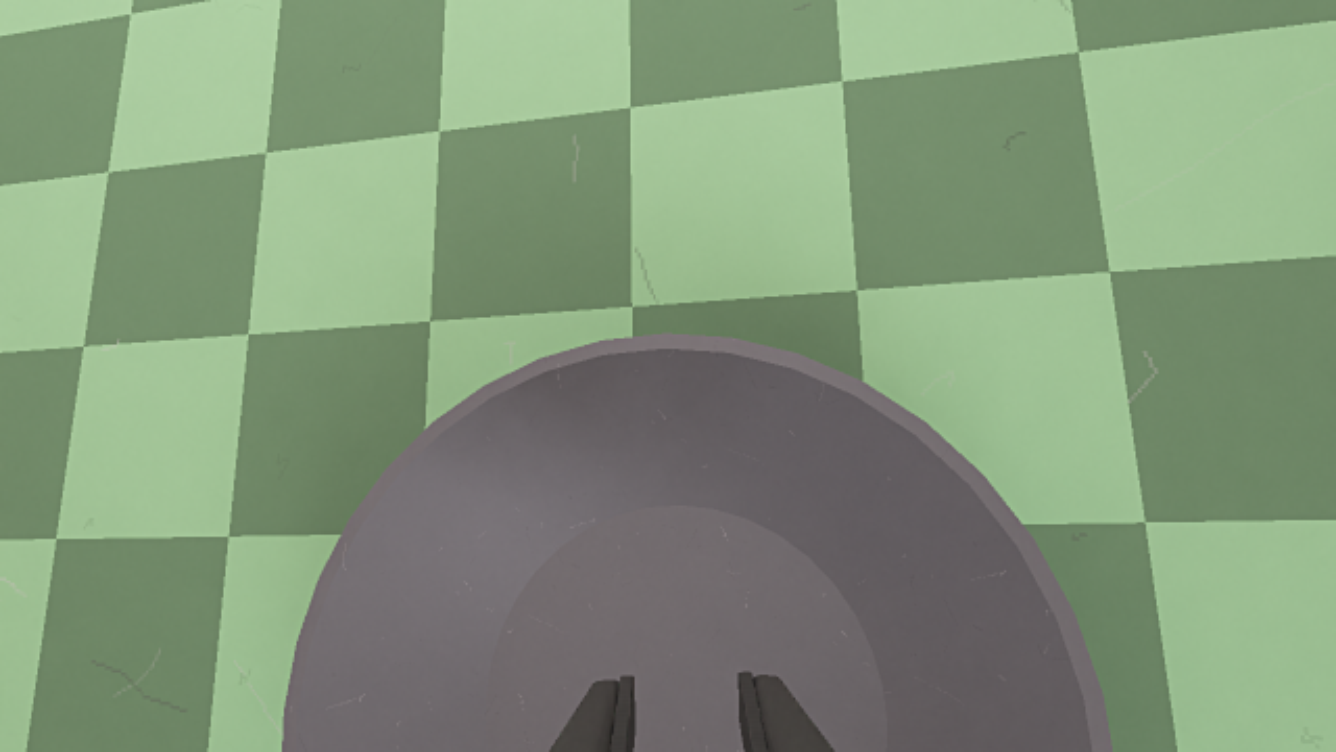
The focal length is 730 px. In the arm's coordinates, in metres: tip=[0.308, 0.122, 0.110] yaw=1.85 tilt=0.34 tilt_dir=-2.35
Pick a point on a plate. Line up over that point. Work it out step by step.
Plate: at (687, 571)
Going straight down, the gripper lands at: (717, 653)
Offset right in the picture ≈ -0.006 m
Offset up in the picture ≈ 0.016 m
Picture right, in the arm's axes = (cos(yaw), sin(yaw)) = (cos(1.85), sin(1.85)) = (-0.276, 0.961)
Picture up, in the arm's axes = (-sin(yaw), cos(yaw)) = (-0.961, -0.276)
Move = offset right · picture right + offset up · picture up = -0.006 · (-0.276, 0.961) + 0.016 · (-0.961, -0.276) = (-0.014, -0.010) m
Target = tip + move = (0.308, 0.122) + (-0.014, -0.010) = (0.294, 0.112) m
Distance to move = √((-0.014)² + (-0.010)²) = 0.017 m
Lined up before moving (within 0.02 m)? 0.017 < 0.02, so yes
